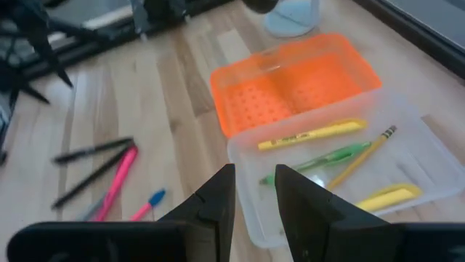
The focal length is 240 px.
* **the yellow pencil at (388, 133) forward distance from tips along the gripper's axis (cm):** 17
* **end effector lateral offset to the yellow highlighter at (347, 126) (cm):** right: 13
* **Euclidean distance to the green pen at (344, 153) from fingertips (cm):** 21
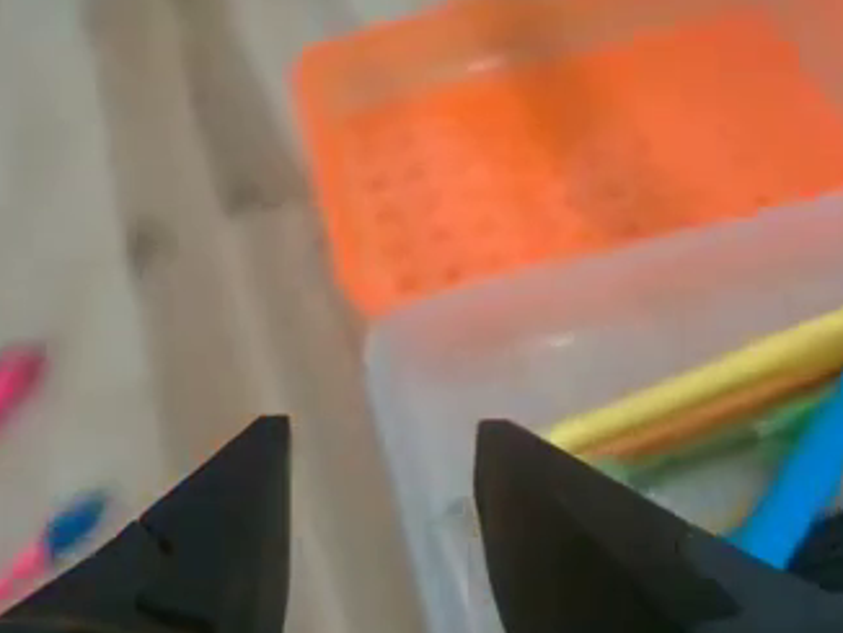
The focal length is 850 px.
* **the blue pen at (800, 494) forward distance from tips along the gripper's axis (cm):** 10
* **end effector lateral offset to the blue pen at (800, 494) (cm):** right: 12
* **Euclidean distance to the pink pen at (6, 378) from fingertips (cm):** 25
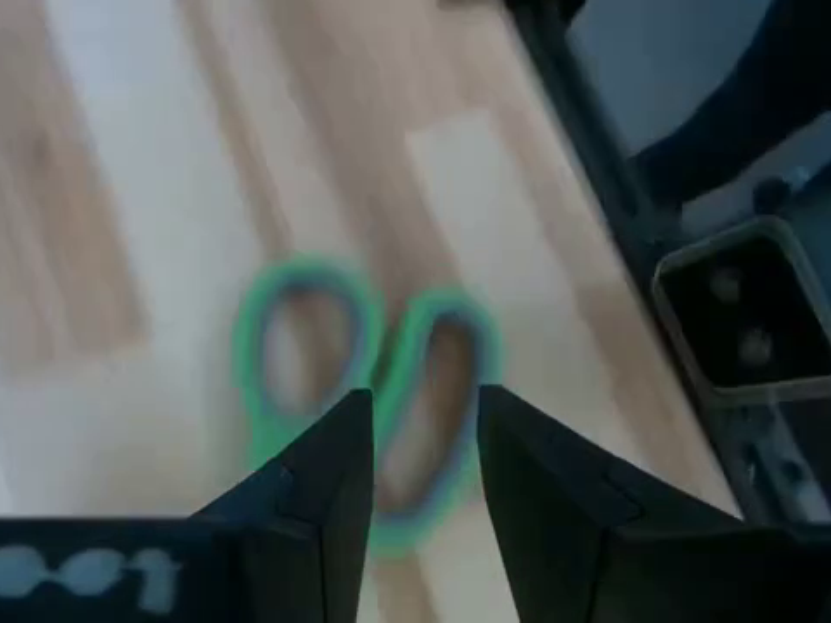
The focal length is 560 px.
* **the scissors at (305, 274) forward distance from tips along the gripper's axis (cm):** 5
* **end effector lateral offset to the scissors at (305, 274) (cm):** left: 3
